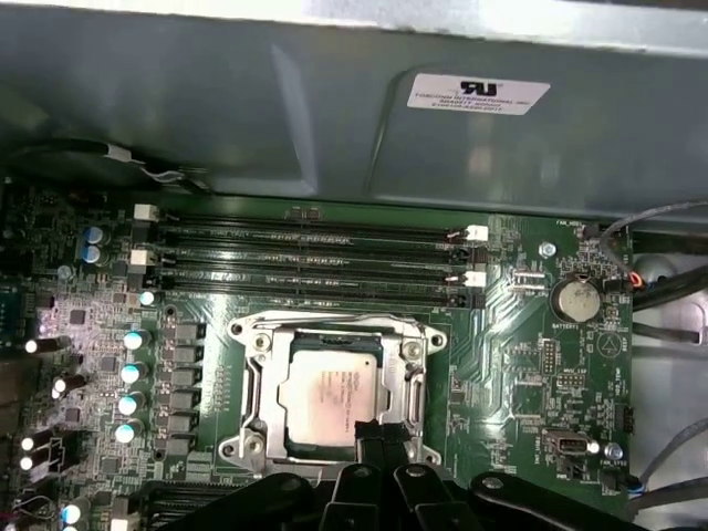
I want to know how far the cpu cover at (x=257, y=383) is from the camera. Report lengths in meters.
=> roughly 0.198 m
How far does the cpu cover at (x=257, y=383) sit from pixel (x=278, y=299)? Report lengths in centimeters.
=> roughly 3.9 cm
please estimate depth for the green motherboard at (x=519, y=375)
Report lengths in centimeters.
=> roughly 20.8 cm
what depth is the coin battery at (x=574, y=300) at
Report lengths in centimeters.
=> roughly 20.6 cm
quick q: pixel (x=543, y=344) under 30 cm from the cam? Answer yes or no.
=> yes
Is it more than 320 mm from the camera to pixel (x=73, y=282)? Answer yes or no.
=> no
